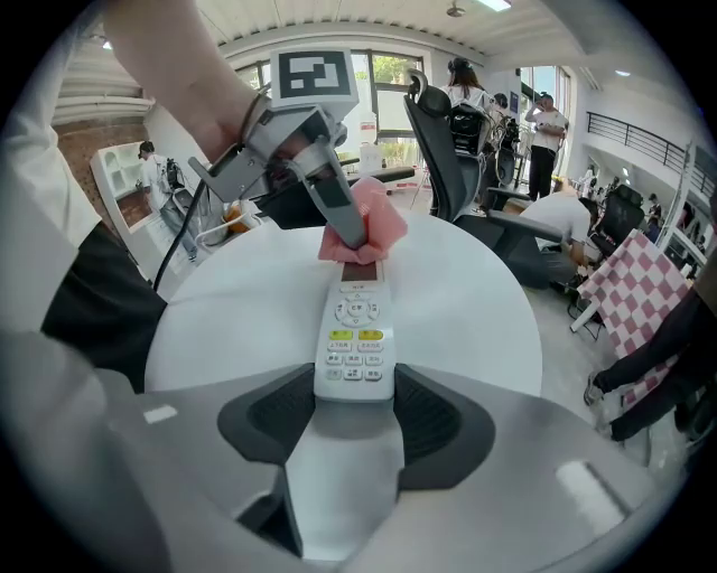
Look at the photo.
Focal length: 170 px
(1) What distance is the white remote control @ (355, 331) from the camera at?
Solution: 0.110 metres
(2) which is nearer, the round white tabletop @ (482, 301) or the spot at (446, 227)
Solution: the round white tabletop @ (482, 301)
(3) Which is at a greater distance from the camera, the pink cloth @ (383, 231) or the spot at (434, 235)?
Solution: the spot at (434, 235)
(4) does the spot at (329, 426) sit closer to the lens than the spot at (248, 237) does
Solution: yes
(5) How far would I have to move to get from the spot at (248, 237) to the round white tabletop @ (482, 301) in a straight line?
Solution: 0.399 metres
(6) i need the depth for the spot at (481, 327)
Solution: 0.131 metres
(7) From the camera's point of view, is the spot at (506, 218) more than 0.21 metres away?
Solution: yes
